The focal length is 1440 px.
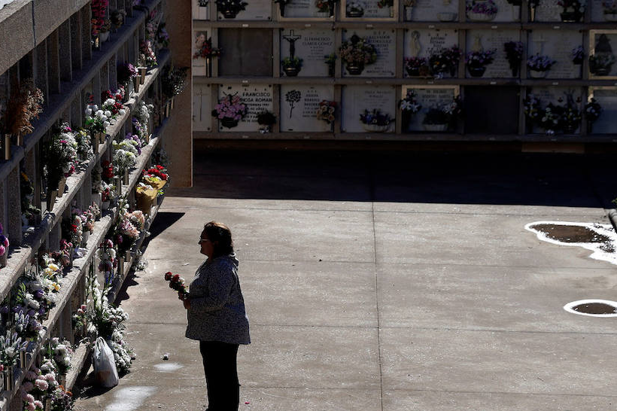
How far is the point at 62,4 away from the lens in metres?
7.92

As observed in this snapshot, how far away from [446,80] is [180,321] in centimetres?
720

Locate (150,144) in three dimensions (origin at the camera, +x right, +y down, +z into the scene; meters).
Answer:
(-1.45, -0.56, 13.16)

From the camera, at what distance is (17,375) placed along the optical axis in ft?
25.6

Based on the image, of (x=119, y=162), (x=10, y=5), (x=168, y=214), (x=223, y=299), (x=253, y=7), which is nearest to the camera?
(x=10, y=5)

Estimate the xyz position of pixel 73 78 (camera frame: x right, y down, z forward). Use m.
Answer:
(-1.56, -0.84, 9.53)

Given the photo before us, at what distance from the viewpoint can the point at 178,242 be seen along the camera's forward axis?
13.8 meters

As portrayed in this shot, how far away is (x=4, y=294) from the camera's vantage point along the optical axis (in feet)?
23.8

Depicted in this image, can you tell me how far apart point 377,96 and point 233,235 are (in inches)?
177

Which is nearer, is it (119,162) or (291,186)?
(119,162)

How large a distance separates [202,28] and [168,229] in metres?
4.19

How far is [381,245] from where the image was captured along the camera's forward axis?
13.8 m

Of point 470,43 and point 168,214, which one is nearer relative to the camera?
point 168,214

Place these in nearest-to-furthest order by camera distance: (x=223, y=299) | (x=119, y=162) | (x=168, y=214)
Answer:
(x=223, y=299) → (x=119, y=162) → (x=168, y=214)

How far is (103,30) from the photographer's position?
417 inches

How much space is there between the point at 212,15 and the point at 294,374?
8.23m

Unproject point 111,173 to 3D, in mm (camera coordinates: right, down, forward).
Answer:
(-1509, -246, 10994)

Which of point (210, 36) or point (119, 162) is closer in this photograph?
point (119, 162)

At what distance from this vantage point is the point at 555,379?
10375mm

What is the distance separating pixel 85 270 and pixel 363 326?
103 inches

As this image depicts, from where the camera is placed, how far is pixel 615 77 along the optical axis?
17.6m

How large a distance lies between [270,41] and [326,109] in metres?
1.08

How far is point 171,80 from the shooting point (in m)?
14.1
